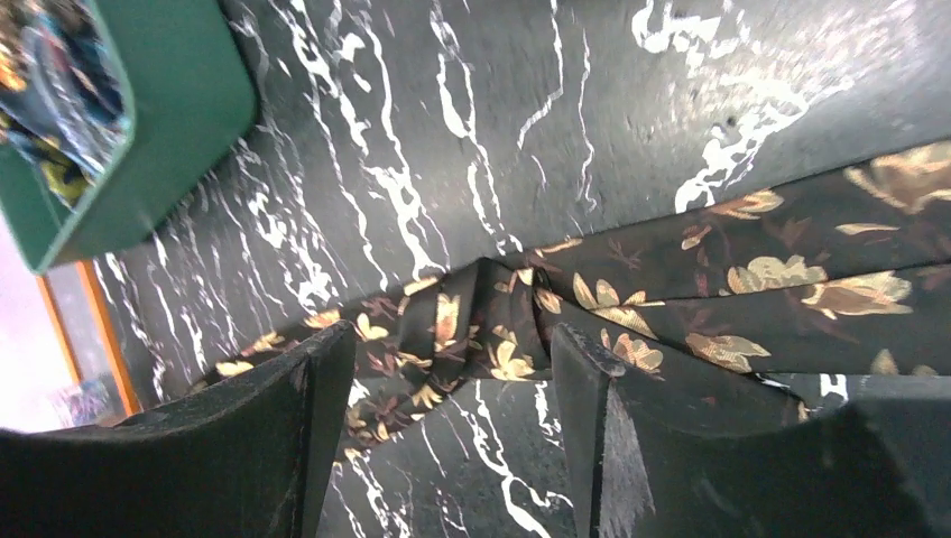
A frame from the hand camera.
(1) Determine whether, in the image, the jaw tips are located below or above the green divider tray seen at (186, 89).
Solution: below
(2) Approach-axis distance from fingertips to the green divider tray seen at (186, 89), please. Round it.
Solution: roughly 18cm
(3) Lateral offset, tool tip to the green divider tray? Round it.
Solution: left 16cm
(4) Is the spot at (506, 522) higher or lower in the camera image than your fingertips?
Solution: lower
